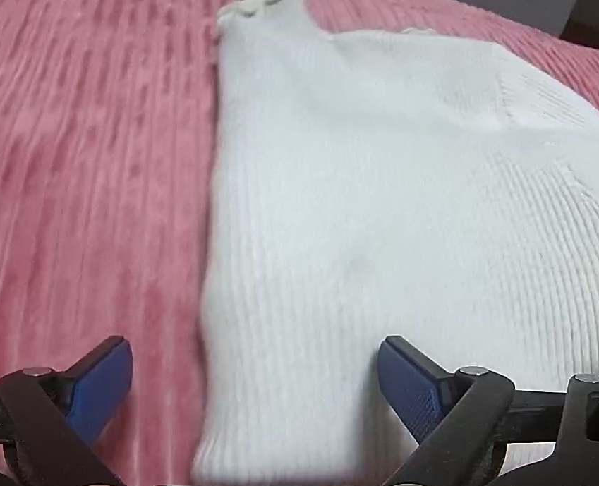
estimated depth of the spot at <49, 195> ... 22.8 centimeters.
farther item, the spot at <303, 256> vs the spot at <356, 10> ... The spot at <356, 10>.
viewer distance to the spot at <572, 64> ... 42.8 centimeters.
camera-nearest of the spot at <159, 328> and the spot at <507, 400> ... The spot at <507, 400>.
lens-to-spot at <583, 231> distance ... 19.6 centimeters.
